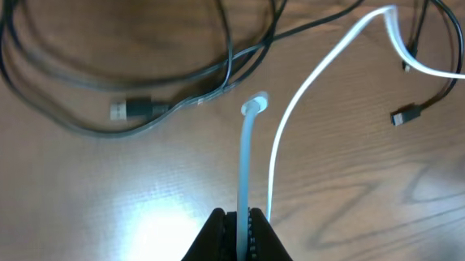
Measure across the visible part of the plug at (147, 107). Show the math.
True size ≈ 4.8 cm
Endpoints: (111, 110), (170, 106)
Size in pixels = √((170 - 111)² + (110 - 106)²) = 59 px
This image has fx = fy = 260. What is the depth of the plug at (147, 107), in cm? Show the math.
Distance = focal length · true size / size in pixels = 260 · 4.8 / 59 = 21.2 cm
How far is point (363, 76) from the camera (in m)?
0.29
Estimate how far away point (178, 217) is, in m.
0.24
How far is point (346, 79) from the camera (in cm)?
28.6
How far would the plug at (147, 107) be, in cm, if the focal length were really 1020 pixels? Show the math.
Distance = focal length · true size / size in pixels = 1020 · 4.8 / 59 = 83.0 cm
